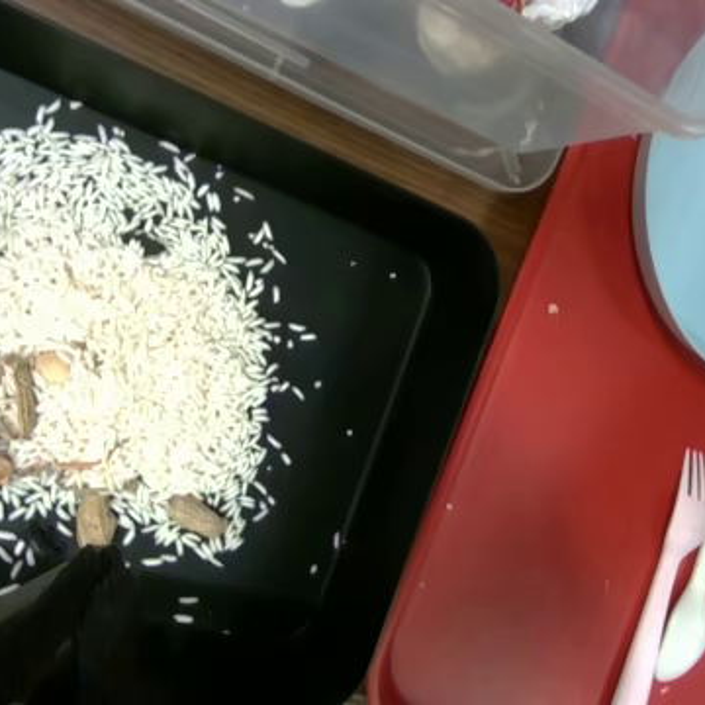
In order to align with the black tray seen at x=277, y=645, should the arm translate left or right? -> Left, that's it.
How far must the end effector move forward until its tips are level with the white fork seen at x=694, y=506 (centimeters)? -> Looks like 18.8 cm.
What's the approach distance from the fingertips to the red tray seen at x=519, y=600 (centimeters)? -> Approx. 14.4 cm.
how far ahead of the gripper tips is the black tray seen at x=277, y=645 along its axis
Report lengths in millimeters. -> 101 mm.
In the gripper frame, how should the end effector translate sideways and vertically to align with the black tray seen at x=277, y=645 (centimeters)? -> Move the gripper 6.0 cm to the left and 13.9 cm down.
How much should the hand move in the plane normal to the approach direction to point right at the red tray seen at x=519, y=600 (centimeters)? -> To line the gripper up with the red tray seen at x=519, y=600 in its own frame, it should move 4.1 cm to the right and 16.0 cm down.
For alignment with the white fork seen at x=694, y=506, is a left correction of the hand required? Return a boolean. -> False
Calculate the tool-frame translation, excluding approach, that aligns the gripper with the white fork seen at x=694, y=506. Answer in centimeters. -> The alignment correction needed for the white fork seen at x=694, y=506 in the tool frame is 13.5 cm to the right and 14.2 cm down.
